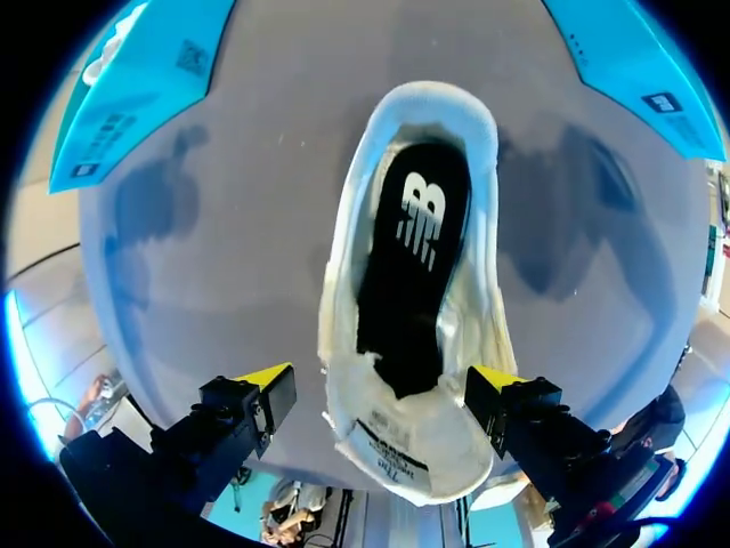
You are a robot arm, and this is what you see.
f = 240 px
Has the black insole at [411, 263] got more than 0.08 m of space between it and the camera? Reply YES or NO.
YES
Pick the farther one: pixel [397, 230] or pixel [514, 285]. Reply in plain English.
Of pixel [397, 230] and pixel [514, 285], the one farther from the camera is pixel [514, 285].
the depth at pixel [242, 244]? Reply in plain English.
In camera coordinates, pixel [242, 244] has a depth of 0.20 m.
